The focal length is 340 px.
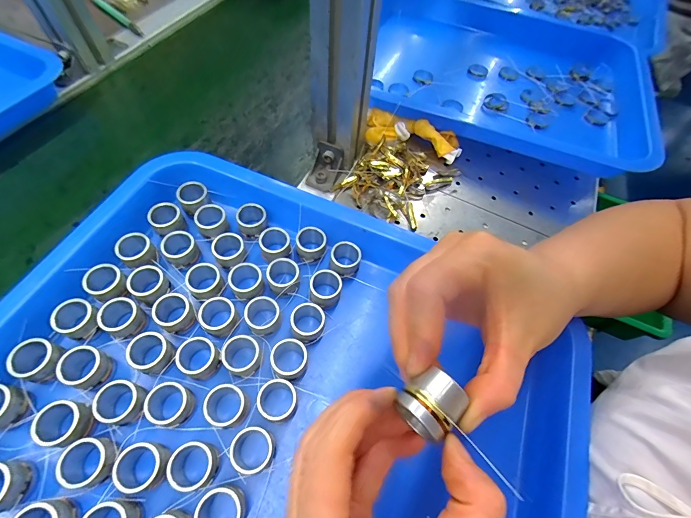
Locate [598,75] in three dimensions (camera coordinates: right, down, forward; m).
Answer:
(0.348, -0.252, 0.471)

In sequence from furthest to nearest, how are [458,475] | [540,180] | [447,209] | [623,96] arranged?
1. [623,96]
2. [540,180]
3. [447,209]
4. [458,475]

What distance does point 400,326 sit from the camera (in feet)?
0.538

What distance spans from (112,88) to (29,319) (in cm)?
32.0

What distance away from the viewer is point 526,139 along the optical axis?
0.346 m

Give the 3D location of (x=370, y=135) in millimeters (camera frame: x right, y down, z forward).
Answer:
(27, -133, 370)

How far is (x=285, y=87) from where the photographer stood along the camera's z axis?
43.1cm

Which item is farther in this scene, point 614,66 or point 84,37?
point 614,66

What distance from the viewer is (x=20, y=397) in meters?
0.216

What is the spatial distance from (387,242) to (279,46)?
1.164 feet

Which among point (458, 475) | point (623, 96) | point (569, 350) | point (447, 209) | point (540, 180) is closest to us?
point (458, 475)

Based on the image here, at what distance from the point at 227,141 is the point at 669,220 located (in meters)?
0.409

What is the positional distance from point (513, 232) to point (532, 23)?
37.5cm

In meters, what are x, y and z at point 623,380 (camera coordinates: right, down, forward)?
(0.203, 0.088, 0.251)

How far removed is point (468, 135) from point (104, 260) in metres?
0.371

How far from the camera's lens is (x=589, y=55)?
48.2cm

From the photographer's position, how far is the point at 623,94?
44.1 centimetres

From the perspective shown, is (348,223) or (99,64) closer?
(348,223)

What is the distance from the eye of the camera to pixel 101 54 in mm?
415

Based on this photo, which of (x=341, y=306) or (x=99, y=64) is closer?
(x=341, y=306)

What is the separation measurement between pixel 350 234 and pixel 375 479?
0.180 meters

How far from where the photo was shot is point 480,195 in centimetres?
35.7

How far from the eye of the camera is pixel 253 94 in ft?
1.379
